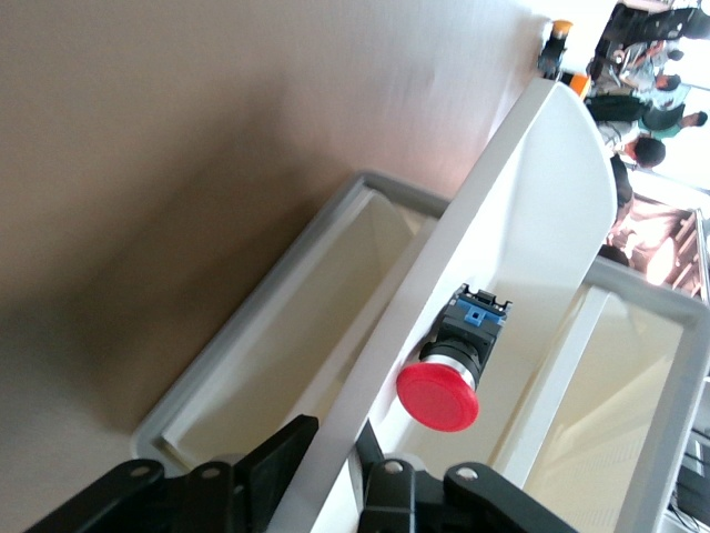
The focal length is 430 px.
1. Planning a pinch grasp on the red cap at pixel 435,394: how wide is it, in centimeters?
3.8 centimeters
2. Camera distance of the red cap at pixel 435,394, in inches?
7.2 inches
